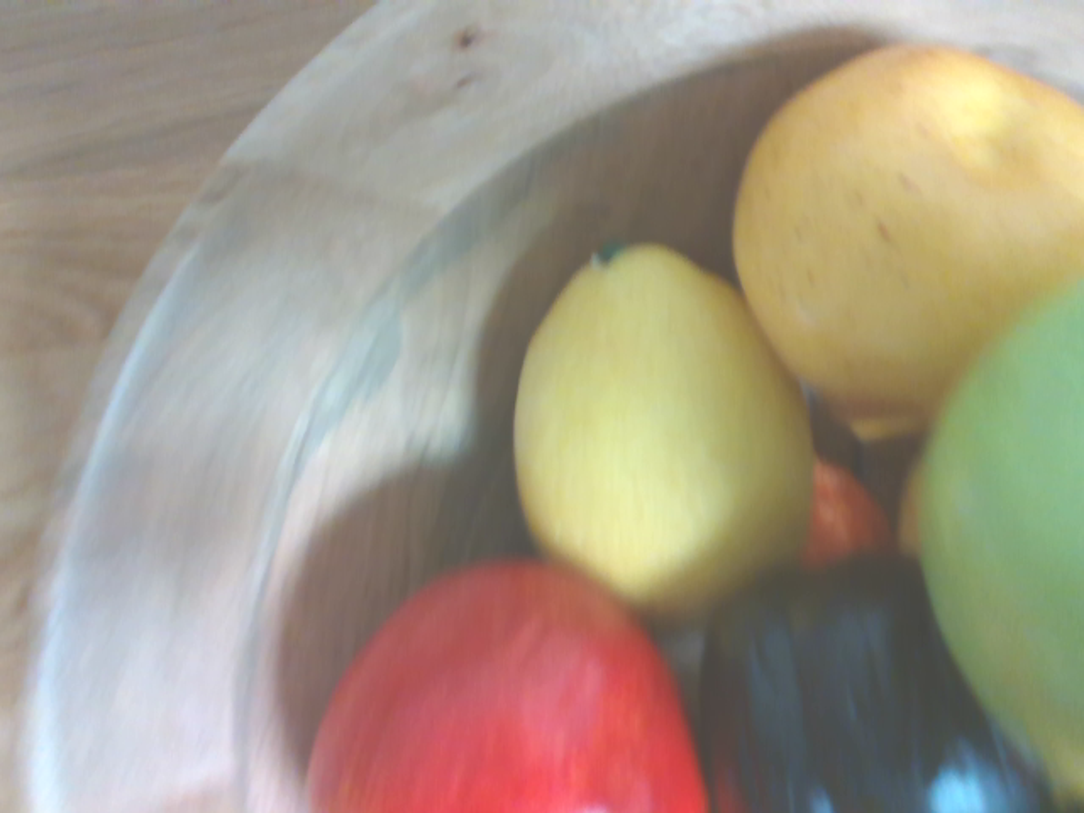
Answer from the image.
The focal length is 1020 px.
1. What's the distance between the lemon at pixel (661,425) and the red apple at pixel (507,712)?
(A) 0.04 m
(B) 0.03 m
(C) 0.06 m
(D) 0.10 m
C
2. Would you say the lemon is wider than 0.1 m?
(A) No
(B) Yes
A
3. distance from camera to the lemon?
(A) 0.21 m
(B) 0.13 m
A
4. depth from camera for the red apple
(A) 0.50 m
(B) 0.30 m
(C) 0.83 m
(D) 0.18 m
D
